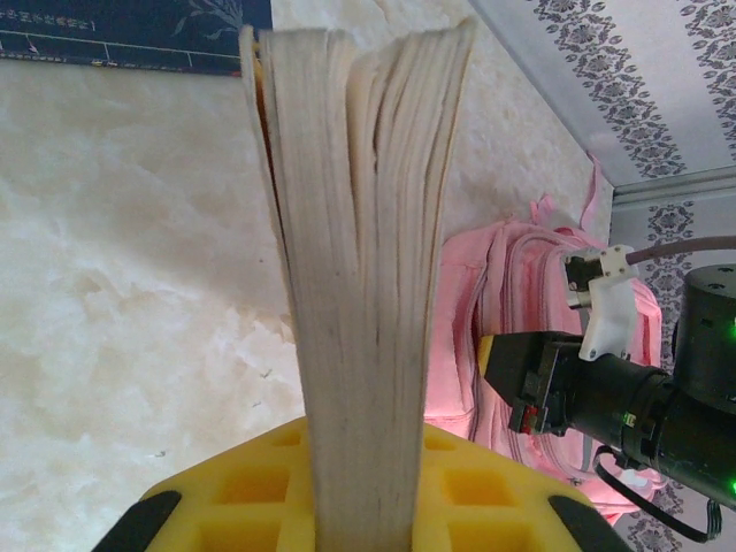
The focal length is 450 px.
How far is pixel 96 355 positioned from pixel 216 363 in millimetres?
73

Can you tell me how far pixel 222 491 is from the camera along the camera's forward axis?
0.218 ft

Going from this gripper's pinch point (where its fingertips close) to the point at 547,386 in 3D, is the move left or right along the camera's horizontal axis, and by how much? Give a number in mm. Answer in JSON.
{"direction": "right", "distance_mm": 121}

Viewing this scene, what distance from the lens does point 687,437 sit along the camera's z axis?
23.6cm

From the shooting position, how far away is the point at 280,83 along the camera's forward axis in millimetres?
50

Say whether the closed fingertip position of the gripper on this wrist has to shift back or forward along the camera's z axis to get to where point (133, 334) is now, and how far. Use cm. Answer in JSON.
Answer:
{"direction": "forward", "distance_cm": 17.5}

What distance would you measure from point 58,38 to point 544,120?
1.965 ft

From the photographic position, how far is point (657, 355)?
613 mm

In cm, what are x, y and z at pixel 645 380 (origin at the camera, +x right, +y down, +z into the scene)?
(17.1, 6.0, 26.8)

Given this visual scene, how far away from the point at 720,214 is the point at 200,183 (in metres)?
0.866

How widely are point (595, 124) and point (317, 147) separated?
32.15 inches

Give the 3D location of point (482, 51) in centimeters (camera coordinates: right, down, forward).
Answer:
(14.7, -27.6, 54.2)

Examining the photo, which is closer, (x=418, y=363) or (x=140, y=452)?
(x=418, y=363)

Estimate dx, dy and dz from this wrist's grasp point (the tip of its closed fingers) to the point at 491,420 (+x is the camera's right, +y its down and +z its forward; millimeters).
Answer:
(109, 83, 283)

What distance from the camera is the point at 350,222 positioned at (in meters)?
0.053

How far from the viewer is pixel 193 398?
292 millimetres

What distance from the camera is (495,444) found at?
38.4cm

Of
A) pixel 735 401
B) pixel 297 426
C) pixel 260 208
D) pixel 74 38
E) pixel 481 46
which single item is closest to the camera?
pixel 297 426

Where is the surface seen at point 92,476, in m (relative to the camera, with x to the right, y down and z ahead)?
(-0.151, 0.111, 0.251)

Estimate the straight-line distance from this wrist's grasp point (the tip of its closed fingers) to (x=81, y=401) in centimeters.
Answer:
22.3

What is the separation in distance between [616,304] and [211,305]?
27.0 centimetres

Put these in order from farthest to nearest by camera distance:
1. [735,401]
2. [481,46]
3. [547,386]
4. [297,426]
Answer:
[481,46] > [547,386] > [735,401] > [297,426]

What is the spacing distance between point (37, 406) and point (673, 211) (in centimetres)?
97.0

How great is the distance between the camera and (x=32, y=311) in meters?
0.236

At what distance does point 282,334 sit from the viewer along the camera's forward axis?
338 millimetres

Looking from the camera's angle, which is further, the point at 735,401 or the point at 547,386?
the point at 547,386
